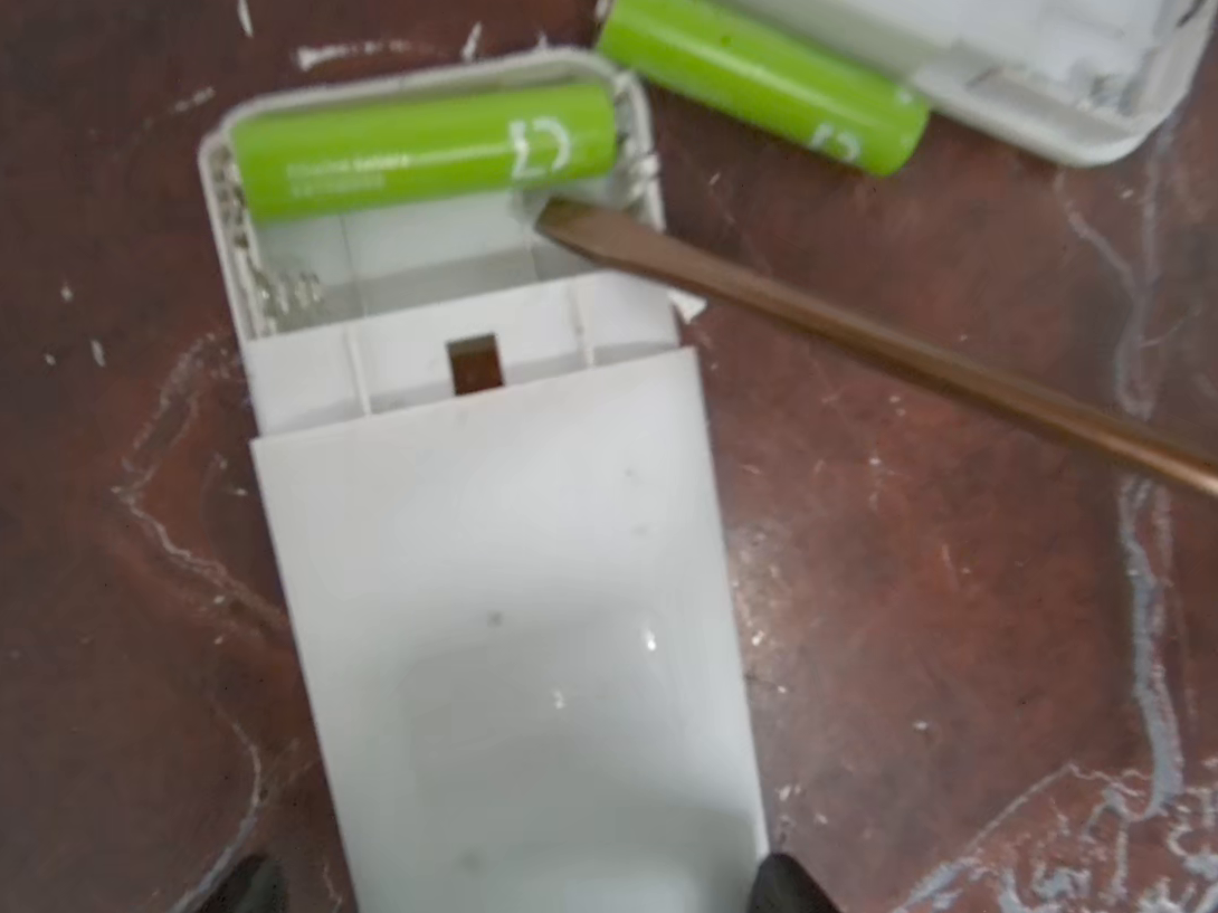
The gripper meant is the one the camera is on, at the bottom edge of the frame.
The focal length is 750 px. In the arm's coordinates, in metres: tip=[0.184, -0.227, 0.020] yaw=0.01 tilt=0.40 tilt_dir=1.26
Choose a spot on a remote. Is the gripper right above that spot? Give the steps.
Remote: at (495, 677)
Going straight down, the gripper lands at: (512, 908)
Error right in the picture ≈ -0.002 m
Error up in the picture ≈ 0.029 m
Picture right, in the arm's axes = (cos(yaw), sin(yaw)) = (cos(0.01), sin(0.01)) = (1.000, 0.010)
Picture up, in the arm's axes = (-sin(yaw), cos(yaw)) = (-0.010, 1.000)
Move = error right × picture right + error up × picture up = -0.002 × (1.000, 0.010) + 0.029 × (-0.010, 1.000) = (-0.002, 0.029) m
Target = tip + move = (0.184, -0.227) + (-0.002, 0.029) = (0.182, -0.198) m
Distance to move = √((-0.002)² + 0.029²) = 0.029 m
Lined up (within 0.02 m)? 0.029 ≥ 0.02, so no
